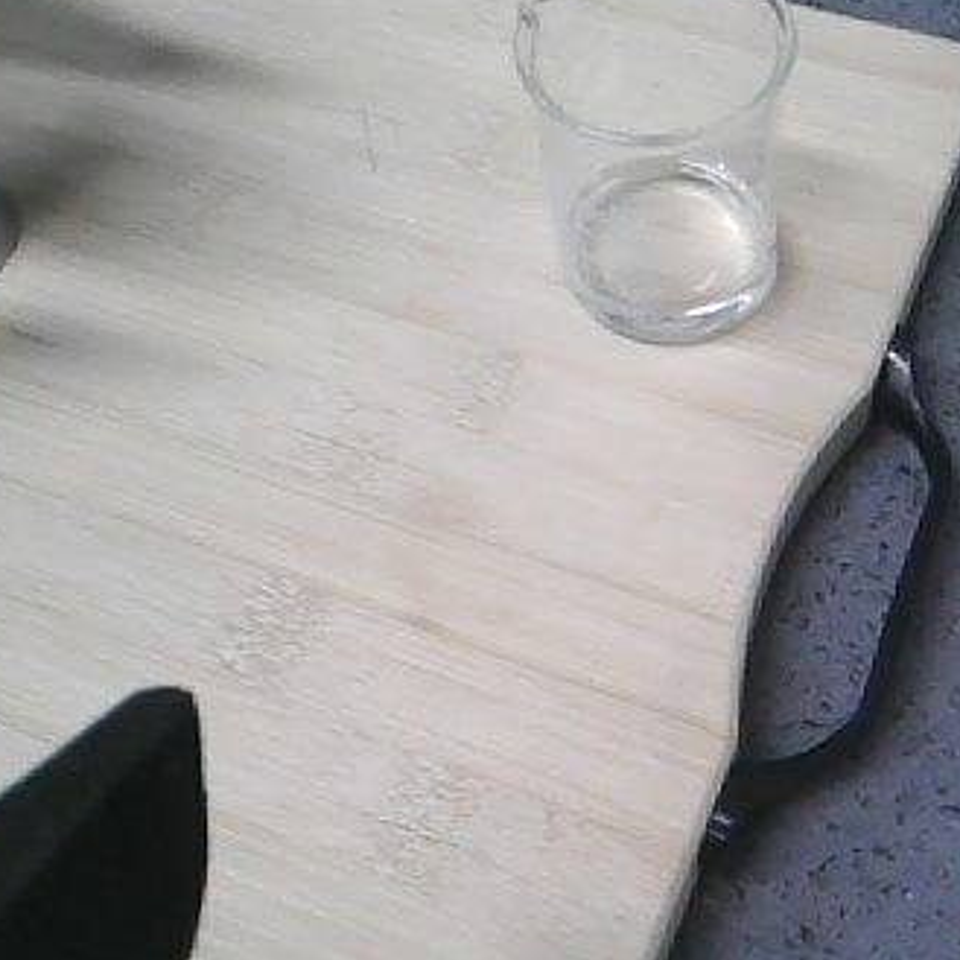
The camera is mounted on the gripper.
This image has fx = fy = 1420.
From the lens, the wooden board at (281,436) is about 27 cm away.
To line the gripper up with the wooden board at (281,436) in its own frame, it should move 7 cm to the left and 3 cm down.
